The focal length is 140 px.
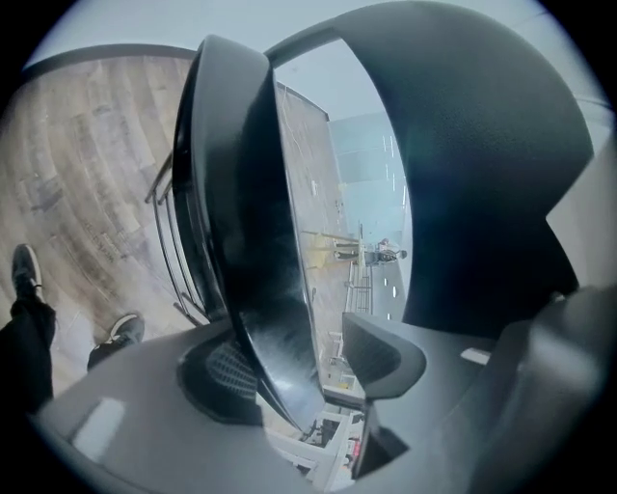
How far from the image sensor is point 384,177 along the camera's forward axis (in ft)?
13.556

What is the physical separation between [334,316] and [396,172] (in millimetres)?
4641

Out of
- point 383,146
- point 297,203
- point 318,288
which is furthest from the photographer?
point 383,146

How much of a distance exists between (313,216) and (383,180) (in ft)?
11.421

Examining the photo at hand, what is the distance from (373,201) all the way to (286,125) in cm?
411.1

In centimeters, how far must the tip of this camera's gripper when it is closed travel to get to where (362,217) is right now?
552.4

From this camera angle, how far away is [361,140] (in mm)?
3692

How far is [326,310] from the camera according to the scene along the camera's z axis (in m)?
2.675

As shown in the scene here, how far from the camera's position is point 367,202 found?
476.9 centimetres

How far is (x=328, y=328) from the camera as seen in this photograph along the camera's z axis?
2.761 meters

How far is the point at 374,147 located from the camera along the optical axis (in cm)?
369.6

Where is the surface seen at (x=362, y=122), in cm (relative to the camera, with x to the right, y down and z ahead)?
(160.5, -352.8, 336.2)

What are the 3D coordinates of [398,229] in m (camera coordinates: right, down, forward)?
(3.478, -0.530, 4.974)

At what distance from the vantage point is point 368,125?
3375mm

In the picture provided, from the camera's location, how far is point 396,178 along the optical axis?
4040mm

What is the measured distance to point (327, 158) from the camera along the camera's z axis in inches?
129.95

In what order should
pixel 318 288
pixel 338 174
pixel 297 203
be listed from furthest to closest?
pixel 338 174, pixel 318 288, pixel 297 203

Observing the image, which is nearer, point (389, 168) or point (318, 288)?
point (318, 288)

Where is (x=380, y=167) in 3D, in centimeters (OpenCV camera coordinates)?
(231.2, -238.7, 399.9)

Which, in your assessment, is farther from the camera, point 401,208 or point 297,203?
point 401,208

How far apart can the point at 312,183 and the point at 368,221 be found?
3660mm

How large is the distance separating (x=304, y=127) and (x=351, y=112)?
2.560 meters

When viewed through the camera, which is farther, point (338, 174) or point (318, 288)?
point (338, 174)

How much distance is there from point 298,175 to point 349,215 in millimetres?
3895

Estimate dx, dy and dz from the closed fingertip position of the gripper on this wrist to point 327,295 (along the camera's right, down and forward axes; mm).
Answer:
(395, 984, 2645)

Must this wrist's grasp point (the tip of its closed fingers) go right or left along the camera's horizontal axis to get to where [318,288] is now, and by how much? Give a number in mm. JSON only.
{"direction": "right", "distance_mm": 184}

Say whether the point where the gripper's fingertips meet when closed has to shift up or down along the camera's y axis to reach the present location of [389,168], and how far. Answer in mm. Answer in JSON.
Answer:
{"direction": "up", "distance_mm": 2406}
